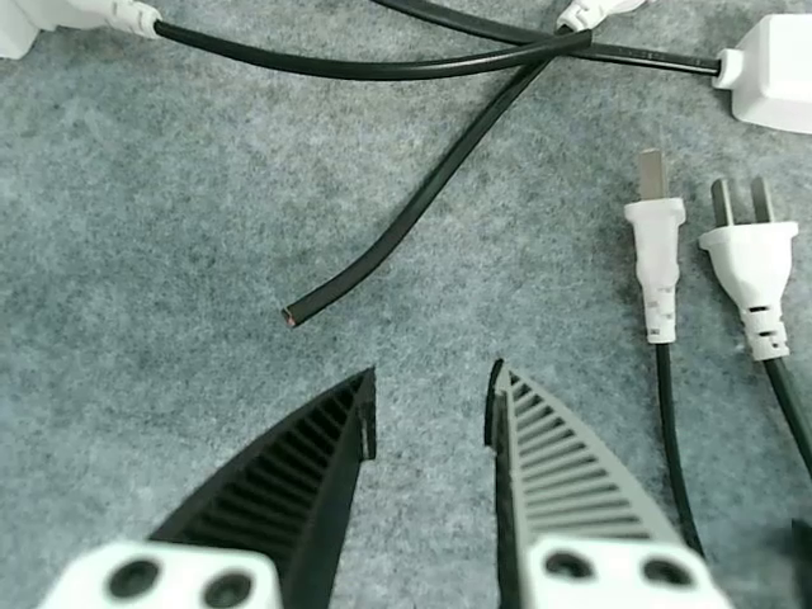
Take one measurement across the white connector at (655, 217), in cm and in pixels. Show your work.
Actual size ≈ 4.9 cm
Opposite edges: (644, 153), (676, 329)
Size in the image = √((676 - 644)² + (329 - 153)²) = 179 px
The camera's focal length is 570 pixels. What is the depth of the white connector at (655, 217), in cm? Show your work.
Depth = focal length × actual size / size in the image = 570 × 4.9 / 179 = 15.6 cm
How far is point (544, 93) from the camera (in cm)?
17.8
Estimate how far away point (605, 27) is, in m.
0.183
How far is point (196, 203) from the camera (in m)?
0.166
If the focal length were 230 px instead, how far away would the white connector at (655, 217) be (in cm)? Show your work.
Depth = focal length × actual size / size in the image = 230 × 4.9 / 179 = 6.3 cm
